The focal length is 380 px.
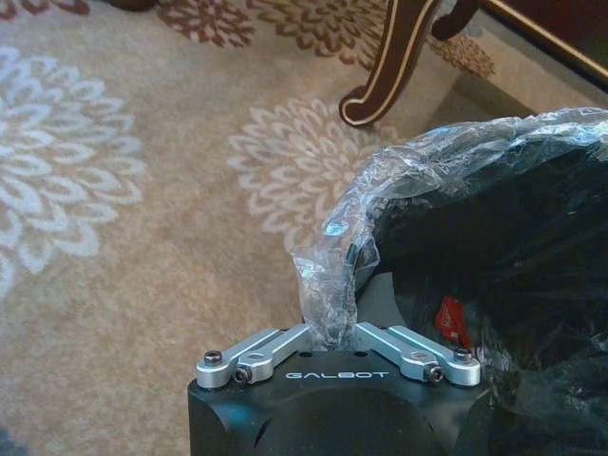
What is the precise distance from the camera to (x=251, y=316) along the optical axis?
49.3 centimetres

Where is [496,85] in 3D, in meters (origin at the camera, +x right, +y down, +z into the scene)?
(0.600, -0.477, 1.190)

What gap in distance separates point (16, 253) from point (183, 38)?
0.55 meters

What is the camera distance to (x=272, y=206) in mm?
606

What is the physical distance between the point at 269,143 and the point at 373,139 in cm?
24.4

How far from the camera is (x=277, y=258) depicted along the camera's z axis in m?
0.56

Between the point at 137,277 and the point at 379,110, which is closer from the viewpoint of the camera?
the point at 137,277

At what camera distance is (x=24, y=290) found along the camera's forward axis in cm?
41.7

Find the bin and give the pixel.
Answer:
(494, 248)

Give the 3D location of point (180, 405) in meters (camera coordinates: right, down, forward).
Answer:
(-0.141, 0.187, 0.409)

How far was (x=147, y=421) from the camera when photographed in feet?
1.28

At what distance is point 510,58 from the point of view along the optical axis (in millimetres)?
1380

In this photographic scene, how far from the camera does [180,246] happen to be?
1.681ft

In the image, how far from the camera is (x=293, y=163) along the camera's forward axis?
67.6cm

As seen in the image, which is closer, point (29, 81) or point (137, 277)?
point (137, 277)

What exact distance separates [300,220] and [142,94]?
1.164 feet

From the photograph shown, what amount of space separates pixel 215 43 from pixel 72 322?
0.64 meters
